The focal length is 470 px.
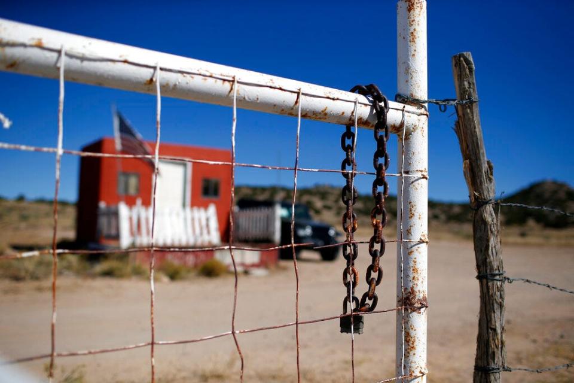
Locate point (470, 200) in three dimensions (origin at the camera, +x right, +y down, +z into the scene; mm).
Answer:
(941, 44, 2424)

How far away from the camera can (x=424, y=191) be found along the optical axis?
216 cm

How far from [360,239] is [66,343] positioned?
19.8 metres

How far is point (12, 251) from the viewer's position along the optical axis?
17.0 m

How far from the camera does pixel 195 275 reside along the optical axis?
11.5m

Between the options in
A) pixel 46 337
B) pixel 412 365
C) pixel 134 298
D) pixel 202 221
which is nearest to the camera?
pixel 412 365

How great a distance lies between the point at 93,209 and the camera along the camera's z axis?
664 inches

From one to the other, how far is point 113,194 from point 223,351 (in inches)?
468

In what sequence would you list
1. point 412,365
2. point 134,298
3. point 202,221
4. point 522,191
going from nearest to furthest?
point 412,365
point 134,298
point 202,221
point 522,191

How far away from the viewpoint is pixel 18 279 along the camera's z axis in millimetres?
10117

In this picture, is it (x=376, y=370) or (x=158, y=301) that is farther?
(x=158, y=301)

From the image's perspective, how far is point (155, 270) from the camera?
11.3 meters

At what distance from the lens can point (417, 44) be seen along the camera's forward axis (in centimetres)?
214

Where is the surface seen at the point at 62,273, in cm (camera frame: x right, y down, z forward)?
(-508, 186, 1073)

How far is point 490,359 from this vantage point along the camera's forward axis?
7.64 feet

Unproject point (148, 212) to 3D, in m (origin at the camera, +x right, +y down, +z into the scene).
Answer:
(-3.68, 0.56, 12.61)

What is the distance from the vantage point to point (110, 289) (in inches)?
362

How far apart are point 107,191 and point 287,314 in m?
10.6

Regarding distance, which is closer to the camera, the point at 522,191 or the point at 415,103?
the point at 415,103

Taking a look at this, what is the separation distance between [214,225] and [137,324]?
750 centimetres

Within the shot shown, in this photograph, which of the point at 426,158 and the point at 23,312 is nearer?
the point at 426,158

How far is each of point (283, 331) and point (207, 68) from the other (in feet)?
17.9

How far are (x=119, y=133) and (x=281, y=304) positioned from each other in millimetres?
7223
